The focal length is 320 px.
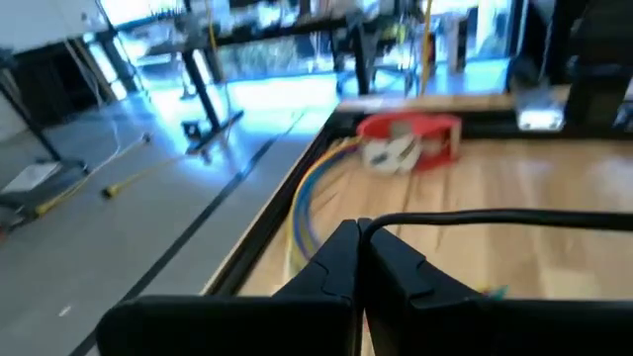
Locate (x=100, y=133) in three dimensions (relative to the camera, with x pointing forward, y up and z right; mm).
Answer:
(3352, 500, -2319)

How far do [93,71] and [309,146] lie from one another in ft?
13.593

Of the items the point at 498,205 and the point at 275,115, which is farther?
the point at 275,115

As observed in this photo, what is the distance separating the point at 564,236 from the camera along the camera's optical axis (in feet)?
0.988

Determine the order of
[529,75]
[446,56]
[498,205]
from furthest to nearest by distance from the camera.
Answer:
[446,56], [529,75], [498,205]

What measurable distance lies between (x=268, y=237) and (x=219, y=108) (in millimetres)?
3051

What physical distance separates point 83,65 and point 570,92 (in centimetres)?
441.0

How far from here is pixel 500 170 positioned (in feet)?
1.308

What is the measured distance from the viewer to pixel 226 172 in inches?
87.25

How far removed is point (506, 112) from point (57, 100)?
4.363 metres

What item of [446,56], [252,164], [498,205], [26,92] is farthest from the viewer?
[26,92]

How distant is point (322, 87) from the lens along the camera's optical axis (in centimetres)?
329.0

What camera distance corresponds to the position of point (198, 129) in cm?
277.2

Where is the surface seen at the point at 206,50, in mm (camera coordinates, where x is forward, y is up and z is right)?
(2101, 861, -749)

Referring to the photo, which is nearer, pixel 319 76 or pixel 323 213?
pixel 323 213

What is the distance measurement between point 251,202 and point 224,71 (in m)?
2.335

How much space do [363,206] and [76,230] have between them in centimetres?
223.3

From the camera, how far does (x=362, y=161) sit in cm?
47.6

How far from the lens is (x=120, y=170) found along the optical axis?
2.564m

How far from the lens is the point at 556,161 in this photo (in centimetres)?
39.1

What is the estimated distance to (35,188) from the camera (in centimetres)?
228.0

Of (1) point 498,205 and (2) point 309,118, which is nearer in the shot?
(1) point 498,205

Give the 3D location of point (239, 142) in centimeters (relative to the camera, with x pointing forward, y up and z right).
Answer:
(257.7, 30.9, -64.1)
